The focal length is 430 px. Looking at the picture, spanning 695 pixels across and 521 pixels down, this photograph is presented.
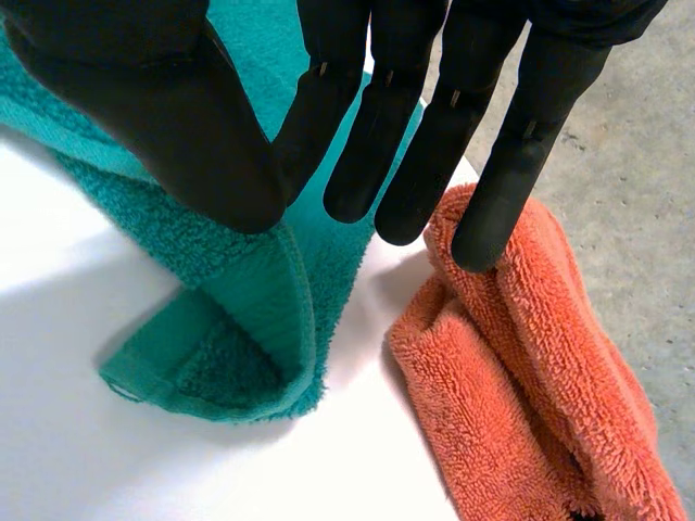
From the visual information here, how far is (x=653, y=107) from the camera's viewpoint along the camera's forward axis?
16.94 inches

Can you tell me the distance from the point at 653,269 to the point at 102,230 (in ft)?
1.751

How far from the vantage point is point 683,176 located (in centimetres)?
43.2

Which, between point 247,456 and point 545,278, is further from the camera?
point 545,278

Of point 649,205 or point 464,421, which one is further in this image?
point 649,205

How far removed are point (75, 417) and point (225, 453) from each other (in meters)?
0.042

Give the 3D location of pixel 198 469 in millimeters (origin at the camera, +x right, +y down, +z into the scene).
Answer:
(-40, 59, 117)

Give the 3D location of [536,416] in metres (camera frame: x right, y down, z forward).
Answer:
(0.080, 0.066, 0.175)

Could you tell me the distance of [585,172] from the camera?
476 millimetres

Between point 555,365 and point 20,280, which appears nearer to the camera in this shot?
point 20,280

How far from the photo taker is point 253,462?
0.130m

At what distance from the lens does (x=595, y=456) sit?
0.144 meters

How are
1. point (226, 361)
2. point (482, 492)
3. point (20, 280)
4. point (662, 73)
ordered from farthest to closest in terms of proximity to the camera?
1. point (662, 73)
2. point (482, 492)
3. point (226, 361)
4. point (20, 280)

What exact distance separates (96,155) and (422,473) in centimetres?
17.1

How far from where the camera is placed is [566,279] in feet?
0.525

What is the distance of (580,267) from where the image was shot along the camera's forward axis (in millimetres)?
503

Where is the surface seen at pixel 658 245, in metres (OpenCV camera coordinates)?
(0.340, -0.012, 0.458)

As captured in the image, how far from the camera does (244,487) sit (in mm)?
124

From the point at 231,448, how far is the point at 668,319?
0.522 metres

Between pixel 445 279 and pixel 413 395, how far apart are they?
0.055 meters

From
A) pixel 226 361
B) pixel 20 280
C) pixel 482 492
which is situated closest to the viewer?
pixel 20 280

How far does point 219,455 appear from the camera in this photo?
0.124m

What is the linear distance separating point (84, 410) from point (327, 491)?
8.0 cm
